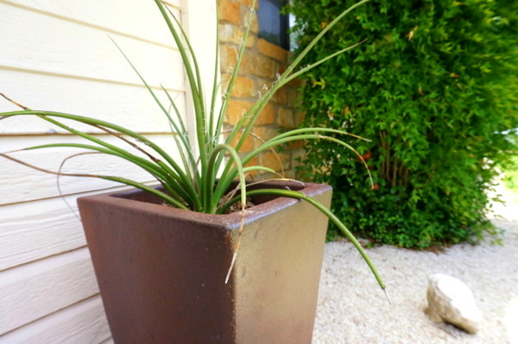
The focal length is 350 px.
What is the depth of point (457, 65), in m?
1.67
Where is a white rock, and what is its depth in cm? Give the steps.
Position in the image: (452, 303)
Edge pixels: (428, 277), (477, 328)
Size in pixels = √((477 - 428)² + (328 - 277)²) = 71 px
True size ≈ 24.4 cm
Depth = focal length · true size / size in pixels = 350 · 24.4 / 71 = 120.3 cm
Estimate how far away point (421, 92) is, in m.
1.74
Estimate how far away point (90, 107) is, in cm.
102.2
